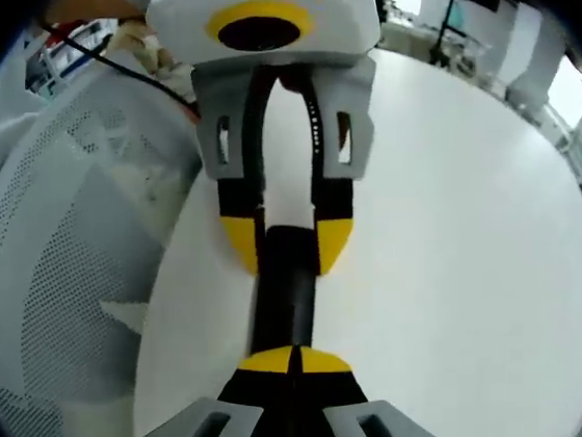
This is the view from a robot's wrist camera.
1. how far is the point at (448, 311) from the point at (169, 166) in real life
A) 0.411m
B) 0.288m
B)
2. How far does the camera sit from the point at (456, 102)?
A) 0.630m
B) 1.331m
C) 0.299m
C)
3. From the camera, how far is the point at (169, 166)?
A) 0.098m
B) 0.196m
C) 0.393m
B)
